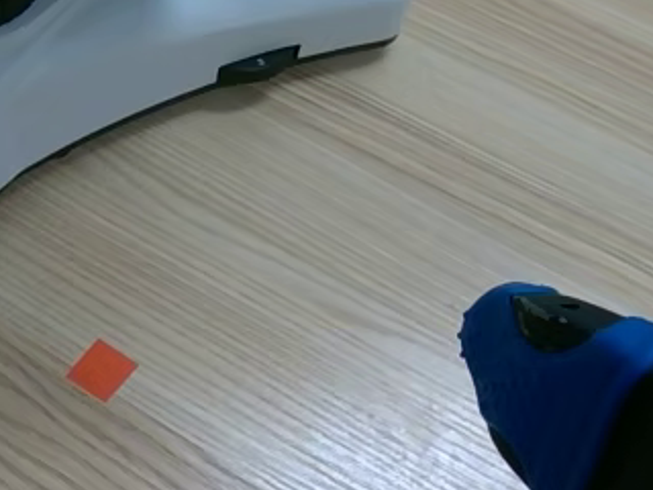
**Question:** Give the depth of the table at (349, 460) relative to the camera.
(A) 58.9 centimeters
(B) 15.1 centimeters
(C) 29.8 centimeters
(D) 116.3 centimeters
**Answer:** C

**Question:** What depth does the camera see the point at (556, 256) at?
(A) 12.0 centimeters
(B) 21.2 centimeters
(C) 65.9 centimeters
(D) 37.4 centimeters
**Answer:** D

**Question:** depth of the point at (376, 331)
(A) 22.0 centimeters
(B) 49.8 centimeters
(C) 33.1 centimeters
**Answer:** C

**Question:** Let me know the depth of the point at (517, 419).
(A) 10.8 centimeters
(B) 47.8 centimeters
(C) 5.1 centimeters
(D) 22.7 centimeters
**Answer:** A

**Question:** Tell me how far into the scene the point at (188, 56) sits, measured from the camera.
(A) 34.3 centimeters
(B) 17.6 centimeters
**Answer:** A

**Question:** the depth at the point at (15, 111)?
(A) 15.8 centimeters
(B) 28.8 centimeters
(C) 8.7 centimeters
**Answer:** B

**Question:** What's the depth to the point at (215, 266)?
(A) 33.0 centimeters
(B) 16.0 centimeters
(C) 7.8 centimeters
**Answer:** A

